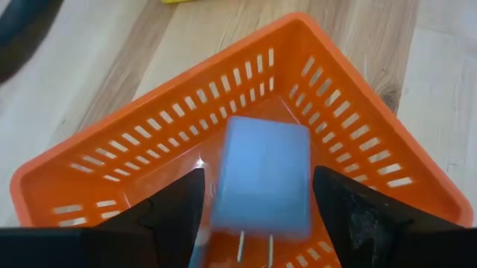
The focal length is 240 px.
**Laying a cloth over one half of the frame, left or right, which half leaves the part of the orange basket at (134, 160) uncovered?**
right

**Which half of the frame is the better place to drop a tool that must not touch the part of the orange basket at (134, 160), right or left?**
right

